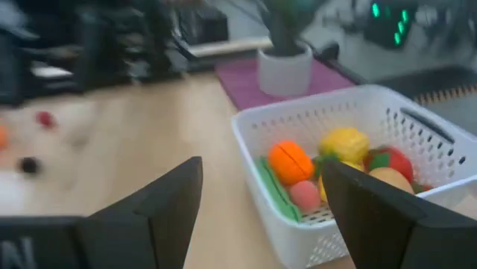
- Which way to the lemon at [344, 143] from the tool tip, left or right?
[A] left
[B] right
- B
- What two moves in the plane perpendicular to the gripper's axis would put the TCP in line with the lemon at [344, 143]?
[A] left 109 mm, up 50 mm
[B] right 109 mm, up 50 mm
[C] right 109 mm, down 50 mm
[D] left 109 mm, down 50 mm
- C
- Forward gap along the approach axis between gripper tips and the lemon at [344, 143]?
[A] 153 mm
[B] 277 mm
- A
